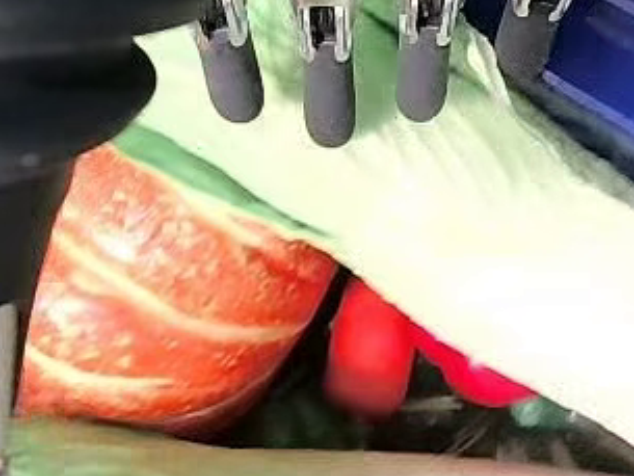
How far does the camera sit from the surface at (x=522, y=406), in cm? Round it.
The distance from the camera to the surface at (x=522, y=406) is 31 cm.
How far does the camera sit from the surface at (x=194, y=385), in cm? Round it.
The distance from the camera to the surface at (x=194, y=385) is 25 cm.
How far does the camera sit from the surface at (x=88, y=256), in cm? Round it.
The distance from the camera to the surface at (x=88, y=256) is 22 cm.
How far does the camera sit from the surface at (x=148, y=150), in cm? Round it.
The distance from the camera to the surface at (x=148, y=150) is 21 cm.
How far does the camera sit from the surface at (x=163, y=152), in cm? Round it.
The distance from the camera to the surface at (x=163, y=152) is 21 cm.
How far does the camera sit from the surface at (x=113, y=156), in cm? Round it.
The distance from the camera to the surface at (x=113, y=156) is 21 cm.
